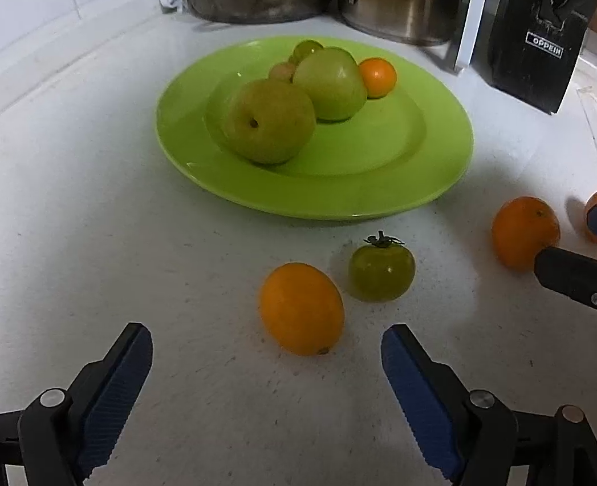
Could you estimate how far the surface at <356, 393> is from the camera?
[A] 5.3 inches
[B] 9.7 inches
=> A
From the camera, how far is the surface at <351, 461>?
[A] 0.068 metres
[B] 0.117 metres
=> B
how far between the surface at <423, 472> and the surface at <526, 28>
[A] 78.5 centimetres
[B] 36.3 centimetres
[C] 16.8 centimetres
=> B
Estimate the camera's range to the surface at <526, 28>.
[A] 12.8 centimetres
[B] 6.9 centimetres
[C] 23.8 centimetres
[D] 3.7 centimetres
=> C
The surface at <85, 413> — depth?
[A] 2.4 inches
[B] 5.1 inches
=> A
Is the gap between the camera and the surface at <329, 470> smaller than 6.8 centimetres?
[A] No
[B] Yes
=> A
